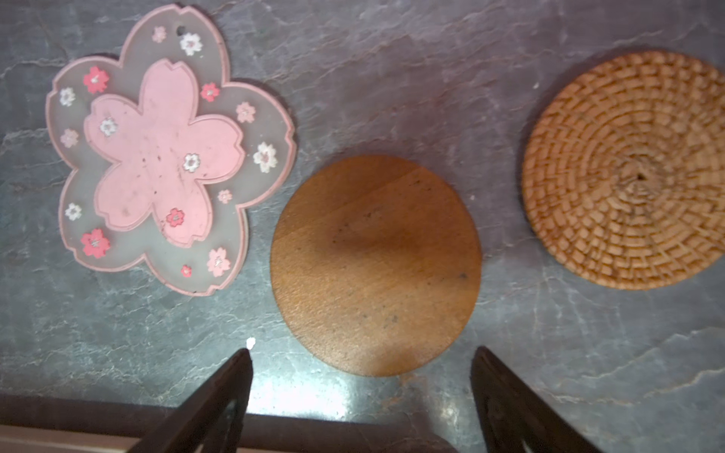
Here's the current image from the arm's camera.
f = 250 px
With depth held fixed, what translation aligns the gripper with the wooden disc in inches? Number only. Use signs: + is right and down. (0.3, -0.4)
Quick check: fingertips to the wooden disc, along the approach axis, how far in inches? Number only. 1.8
